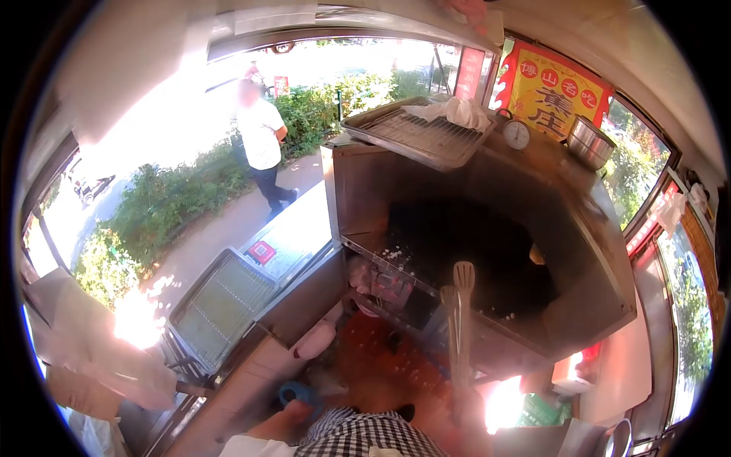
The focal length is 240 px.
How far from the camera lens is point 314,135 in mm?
4395

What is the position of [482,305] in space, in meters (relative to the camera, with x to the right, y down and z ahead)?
(0.340, 0.201, 0.668)

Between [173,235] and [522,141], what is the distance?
3880 mm

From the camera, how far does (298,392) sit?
93.0 centimetres

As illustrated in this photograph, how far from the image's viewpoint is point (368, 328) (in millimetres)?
1310

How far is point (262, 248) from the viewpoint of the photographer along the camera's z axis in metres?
0.932

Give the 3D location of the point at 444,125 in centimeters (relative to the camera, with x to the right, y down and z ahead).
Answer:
(22.3, -37.5, 66.4)

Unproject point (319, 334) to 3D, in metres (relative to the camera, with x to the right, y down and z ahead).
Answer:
(-0.263, 0.435, 1.025)

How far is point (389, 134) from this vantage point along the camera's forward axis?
59.4cm

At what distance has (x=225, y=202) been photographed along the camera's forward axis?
9.890 feet

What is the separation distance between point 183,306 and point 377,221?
0.862 metres

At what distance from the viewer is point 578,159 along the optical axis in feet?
2.509

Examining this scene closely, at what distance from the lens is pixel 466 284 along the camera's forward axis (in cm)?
43.0

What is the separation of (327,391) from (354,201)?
1120 millimetres

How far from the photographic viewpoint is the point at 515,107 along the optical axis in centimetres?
119.1

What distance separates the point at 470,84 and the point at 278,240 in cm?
160.3
